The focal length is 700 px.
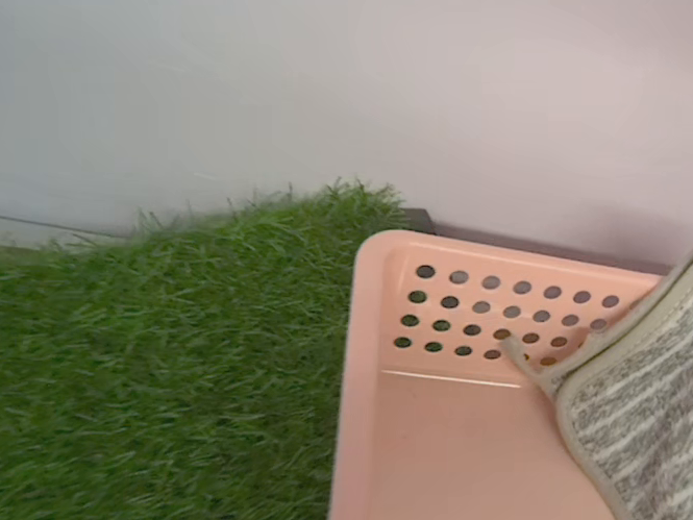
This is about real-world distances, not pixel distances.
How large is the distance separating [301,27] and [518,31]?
0.10 metres

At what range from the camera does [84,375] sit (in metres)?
0.34

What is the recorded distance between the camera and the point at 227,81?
1.198 feet

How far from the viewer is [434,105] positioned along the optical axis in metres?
0.35

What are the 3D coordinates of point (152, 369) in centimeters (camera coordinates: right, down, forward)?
(-7.7, 4.3, 34.6)

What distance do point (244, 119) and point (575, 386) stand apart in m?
0.21

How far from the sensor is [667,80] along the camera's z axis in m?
0.32

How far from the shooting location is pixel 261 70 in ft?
1.17

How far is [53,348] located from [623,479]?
259 millimetres

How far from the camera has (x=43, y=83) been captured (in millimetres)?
383

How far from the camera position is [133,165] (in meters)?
0.41

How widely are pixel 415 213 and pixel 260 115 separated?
96 millimetres

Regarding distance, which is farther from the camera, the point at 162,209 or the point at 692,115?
the point at 162,209

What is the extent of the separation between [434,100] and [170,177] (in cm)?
14.9

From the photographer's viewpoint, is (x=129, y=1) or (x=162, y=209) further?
(x=162, y=209)

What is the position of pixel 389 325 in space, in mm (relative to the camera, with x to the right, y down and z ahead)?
(23, 28, 338)

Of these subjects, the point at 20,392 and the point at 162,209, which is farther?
the point at 162,209

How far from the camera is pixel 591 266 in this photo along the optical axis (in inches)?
12.23

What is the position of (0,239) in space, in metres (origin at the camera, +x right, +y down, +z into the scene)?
(-0.176, -0.014, 0.447)

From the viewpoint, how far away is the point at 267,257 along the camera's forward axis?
1.264 ft
